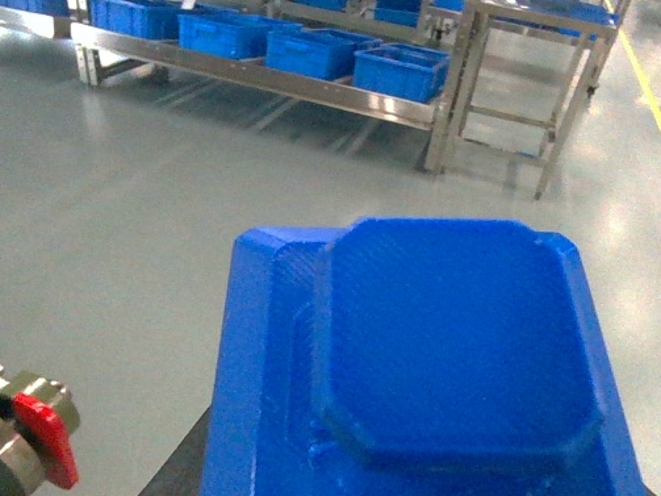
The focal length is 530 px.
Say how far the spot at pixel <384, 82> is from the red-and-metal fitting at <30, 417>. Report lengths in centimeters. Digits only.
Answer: 222.7
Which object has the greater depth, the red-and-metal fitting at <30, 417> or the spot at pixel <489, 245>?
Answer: red-and-metal fitting at <30, 417>
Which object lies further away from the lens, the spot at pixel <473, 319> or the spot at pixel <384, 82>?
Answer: spot at pixel <384, 82>
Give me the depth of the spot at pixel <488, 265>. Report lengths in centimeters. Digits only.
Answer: 6.5
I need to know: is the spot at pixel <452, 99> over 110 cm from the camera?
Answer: yes
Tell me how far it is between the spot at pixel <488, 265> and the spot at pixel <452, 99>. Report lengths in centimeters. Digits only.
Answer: 251.2
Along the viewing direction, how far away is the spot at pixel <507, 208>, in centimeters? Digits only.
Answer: 242.7
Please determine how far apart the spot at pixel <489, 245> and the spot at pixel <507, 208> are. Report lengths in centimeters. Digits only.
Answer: 249.7
